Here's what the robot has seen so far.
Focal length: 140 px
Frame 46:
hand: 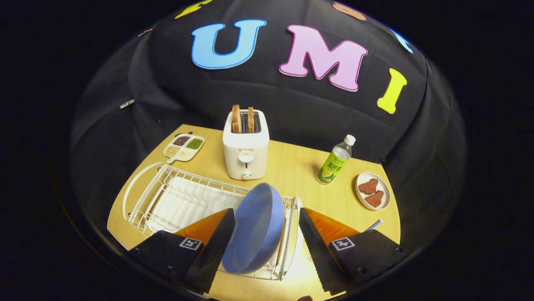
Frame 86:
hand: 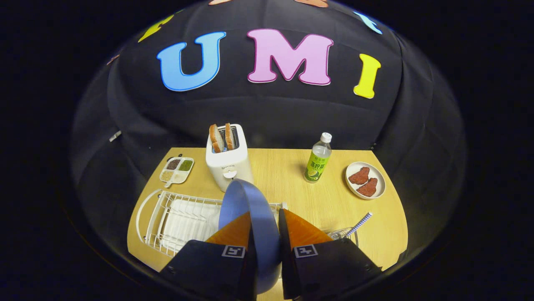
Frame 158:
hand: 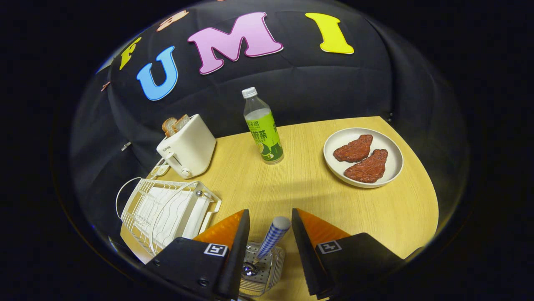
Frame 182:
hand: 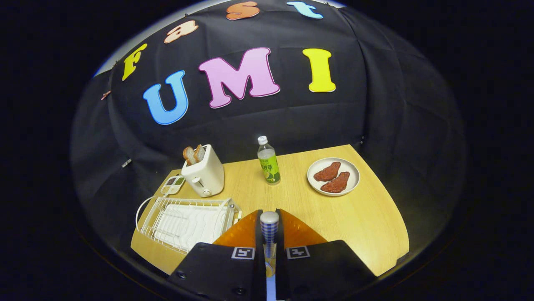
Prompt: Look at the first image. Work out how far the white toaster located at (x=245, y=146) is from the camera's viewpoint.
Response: 32.8 centimeters.

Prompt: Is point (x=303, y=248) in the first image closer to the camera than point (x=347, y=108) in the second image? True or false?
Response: True.

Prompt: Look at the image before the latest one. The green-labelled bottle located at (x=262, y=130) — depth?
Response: 27.8 centimeters.

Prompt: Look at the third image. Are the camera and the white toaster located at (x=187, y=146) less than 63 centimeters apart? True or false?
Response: True.

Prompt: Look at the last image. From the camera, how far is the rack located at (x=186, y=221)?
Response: 39.6 centimeters.

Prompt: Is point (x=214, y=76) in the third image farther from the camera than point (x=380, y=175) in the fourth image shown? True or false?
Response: False.

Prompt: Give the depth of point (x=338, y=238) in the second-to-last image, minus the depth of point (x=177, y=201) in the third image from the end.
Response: -31.2 centimeters.

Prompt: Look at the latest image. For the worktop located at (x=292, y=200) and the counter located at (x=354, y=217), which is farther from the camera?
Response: The worktop.

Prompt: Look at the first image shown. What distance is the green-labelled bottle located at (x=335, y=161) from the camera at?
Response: 37.1 centimeters.

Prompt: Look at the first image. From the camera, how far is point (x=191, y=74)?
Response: 43.4 centimeters.

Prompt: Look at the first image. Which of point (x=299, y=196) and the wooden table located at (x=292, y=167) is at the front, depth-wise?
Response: Point (x=299, y=196).

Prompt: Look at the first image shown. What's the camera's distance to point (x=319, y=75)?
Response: 43.0 centimeters.

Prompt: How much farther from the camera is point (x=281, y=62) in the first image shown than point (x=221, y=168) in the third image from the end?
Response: 5.5 centimeters.

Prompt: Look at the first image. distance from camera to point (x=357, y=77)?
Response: 40.0 centimeters.

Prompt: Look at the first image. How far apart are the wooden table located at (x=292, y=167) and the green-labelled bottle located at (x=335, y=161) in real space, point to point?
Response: 17.0 centimeters.

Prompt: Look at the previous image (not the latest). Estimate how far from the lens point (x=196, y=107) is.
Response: 53.7 centimeters.

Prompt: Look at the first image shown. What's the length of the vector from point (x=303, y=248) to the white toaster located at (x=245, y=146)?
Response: 34.9 centimeters.

